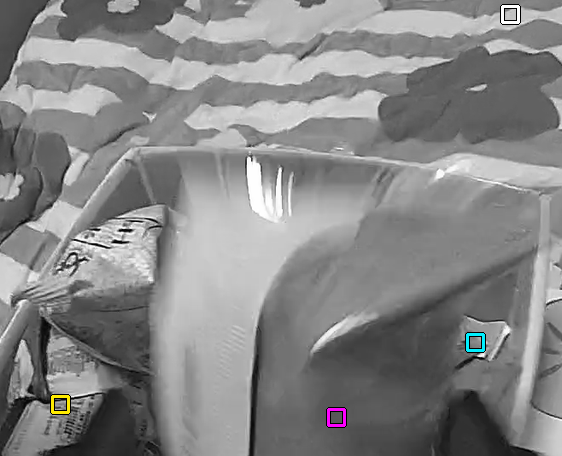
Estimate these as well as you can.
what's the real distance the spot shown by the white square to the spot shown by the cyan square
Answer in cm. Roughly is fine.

74

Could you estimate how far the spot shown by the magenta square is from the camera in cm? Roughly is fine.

10

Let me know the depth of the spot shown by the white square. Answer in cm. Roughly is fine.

81

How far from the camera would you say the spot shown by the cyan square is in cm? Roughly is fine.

29

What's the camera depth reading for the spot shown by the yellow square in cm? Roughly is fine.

22

